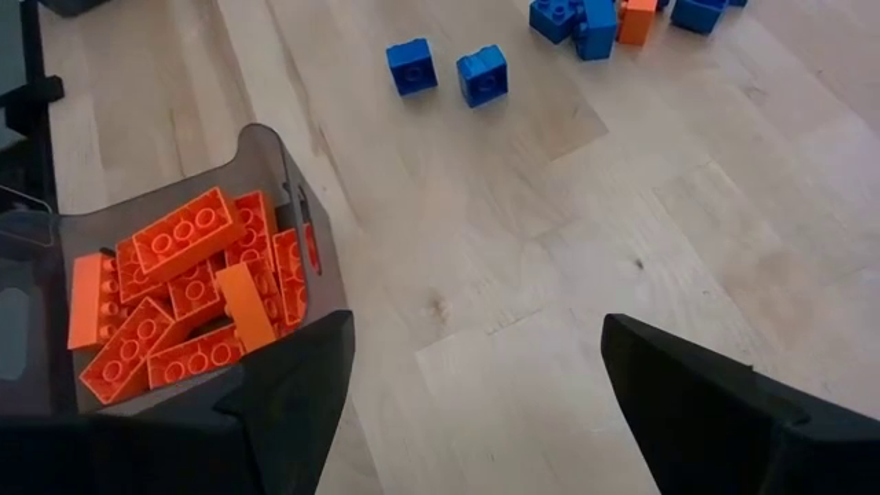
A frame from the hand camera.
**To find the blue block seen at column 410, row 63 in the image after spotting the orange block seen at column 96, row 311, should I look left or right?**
right

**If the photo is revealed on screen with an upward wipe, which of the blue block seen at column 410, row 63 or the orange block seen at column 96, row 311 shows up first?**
the orange block

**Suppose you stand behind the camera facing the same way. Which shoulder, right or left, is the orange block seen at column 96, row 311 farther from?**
right

